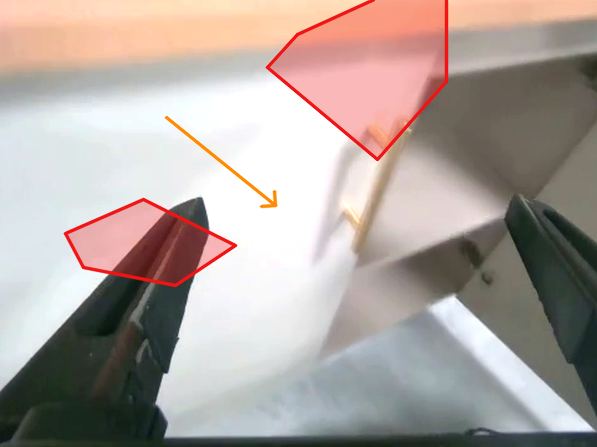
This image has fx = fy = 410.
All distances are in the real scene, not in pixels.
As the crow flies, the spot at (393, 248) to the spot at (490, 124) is 306 millimetres.
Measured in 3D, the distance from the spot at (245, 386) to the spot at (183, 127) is 527 millimetres.
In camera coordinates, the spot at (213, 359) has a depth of 490 millimetres.
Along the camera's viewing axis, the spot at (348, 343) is 718 millimetres out.
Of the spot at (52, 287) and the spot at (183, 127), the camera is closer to the spot at (183, 127).
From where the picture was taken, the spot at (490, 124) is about 664 millimetres away.
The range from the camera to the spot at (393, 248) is 548 millimetres.
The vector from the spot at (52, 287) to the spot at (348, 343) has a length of 543 millimetres.
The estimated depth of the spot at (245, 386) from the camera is 644 millimetres.
